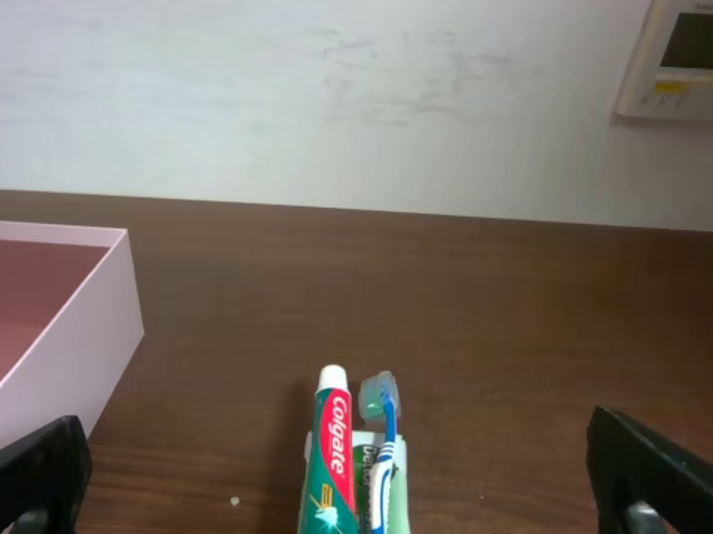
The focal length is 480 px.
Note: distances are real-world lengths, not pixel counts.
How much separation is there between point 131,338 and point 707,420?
41.7 cm

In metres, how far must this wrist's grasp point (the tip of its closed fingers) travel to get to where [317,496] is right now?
0.143

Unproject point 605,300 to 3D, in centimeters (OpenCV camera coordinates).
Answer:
(24.2, 3.3, 48.9)

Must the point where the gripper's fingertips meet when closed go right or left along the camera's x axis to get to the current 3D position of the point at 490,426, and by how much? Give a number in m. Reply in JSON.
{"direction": "right", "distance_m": 0.097}

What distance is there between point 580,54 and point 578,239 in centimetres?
21.3

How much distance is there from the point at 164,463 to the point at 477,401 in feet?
0.697

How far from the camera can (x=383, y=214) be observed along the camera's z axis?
625 mm

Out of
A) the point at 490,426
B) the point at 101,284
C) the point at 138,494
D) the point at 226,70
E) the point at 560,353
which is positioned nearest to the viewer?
the point at 138,494

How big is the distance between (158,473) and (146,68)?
0.448 metres

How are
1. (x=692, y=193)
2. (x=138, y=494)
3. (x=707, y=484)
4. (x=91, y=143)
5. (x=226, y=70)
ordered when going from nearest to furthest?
(x=707, y=484), (x=138, y=494), (x=226, y=70), (x=91, y=143), (x=692, y=193)

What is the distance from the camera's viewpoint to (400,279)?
19.13 inches

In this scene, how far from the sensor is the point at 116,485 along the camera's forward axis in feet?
0.851

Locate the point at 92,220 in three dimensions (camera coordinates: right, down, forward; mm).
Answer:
(-307, -55, 537)

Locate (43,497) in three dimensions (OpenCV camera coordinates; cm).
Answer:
(-5.3, 3.9, 7.7)

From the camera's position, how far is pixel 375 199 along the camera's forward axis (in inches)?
24.62

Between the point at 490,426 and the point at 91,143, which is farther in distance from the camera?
the point at 91,143

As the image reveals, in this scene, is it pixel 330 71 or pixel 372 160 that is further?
pixel 372 160

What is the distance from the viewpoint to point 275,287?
0.453 m

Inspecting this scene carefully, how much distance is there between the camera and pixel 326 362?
368 millimetres

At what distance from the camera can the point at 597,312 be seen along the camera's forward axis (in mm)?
468

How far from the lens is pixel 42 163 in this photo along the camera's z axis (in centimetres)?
57.7

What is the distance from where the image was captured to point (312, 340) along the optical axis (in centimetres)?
38.9

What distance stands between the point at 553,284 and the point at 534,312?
0.225 feet

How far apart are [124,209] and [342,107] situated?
0.292m

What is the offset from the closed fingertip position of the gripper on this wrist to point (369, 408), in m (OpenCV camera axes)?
(0.015, 0.051, 0.196)

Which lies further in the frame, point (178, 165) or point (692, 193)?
point (692, 193)

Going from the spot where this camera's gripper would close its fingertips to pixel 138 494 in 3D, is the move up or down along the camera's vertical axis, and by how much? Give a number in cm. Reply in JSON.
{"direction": "down", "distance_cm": 9.1}
